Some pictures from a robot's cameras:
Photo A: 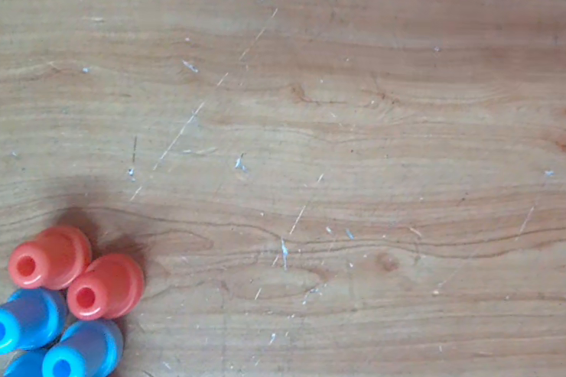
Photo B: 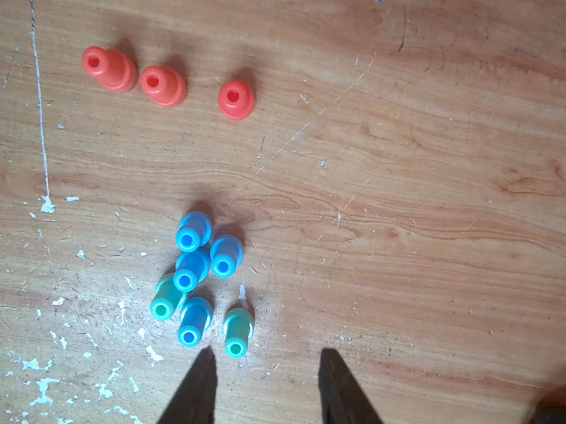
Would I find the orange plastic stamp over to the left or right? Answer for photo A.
Left.
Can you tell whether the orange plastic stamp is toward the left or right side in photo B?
Left.
